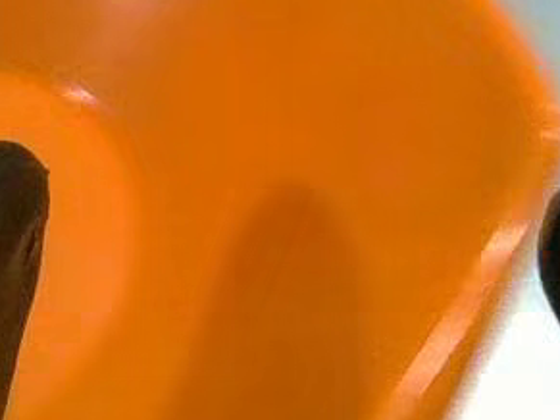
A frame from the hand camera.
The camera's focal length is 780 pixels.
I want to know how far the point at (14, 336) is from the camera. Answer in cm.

8.9 centimetres

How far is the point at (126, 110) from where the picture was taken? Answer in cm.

16.7 centimetres

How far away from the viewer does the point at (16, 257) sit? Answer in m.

0.086 metres

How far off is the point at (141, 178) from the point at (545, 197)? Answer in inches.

3.2 inches

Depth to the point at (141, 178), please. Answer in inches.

6.3 inches

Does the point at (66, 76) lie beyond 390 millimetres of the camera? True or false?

false

